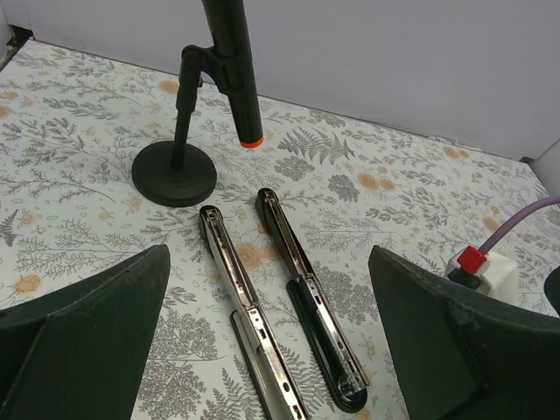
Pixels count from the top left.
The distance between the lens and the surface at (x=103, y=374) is 3.6 inches.
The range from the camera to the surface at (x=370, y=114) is 29.7 inches.
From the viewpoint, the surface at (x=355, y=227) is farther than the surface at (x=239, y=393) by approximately 7.5 inches.
